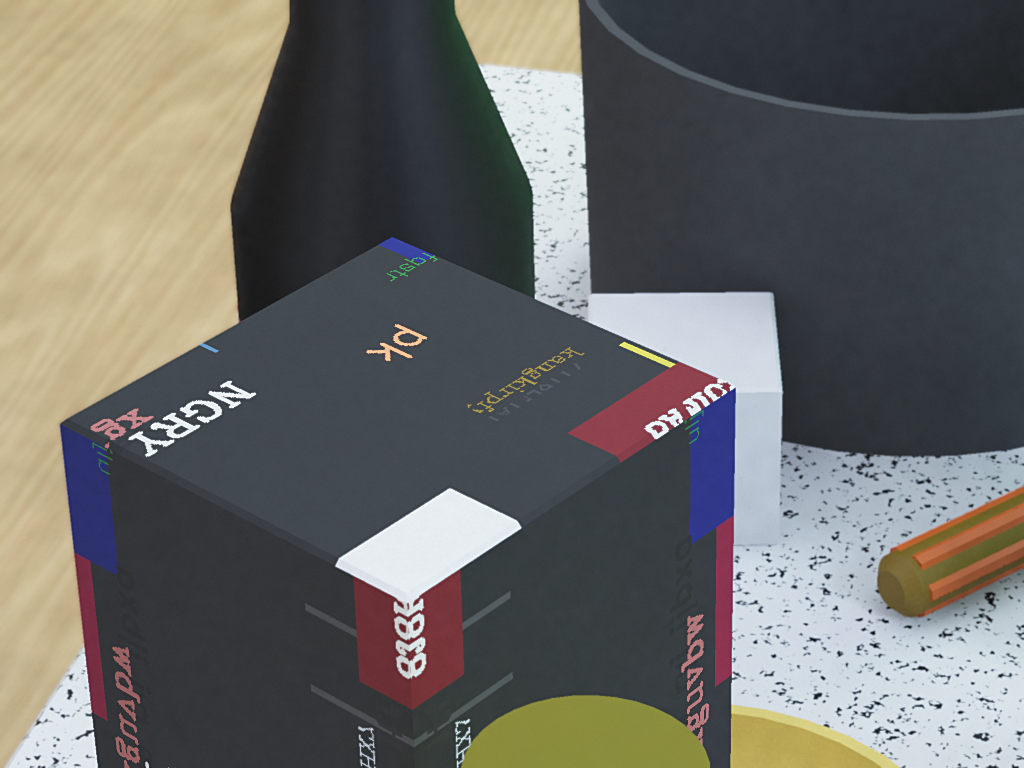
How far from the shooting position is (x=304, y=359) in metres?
0.49

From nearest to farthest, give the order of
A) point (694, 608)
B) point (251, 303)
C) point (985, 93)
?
point (694, 608) → point (251, 303) → point (985, 93)

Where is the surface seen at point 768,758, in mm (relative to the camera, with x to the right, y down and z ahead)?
(53, 78, 703)

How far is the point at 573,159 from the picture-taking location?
97.3cm

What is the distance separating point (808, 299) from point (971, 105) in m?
0.17

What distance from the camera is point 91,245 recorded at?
7.328 ft

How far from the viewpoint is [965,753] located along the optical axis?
738mm

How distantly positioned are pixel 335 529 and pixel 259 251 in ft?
0.69

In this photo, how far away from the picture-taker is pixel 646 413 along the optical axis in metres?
0.47

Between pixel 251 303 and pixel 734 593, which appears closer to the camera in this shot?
pixel 251 303

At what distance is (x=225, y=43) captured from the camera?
97.74 inches

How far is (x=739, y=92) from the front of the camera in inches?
31.45

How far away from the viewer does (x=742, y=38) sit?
3.104 ft

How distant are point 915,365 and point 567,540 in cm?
37.2

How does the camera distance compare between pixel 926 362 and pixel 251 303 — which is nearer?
pixel 251 303

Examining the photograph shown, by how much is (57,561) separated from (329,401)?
4.820ft

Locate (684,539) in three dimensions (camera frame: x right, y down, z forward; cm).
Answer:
(2.5, 2.2, 48.5)

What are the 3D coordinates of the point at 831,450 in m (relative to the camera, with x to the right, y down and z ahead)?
(0.079, 0.016, 0.841)

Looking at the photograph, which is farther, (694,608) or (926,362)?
(926,362)

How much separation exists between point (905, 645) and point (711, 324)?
0.09 m

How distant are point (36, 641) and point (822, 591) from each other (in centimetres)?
112.6

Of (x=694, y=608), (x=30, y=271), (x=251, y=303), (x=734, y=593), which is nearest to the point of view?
(x=694, y=608)

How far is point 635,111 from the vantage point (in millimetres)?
829
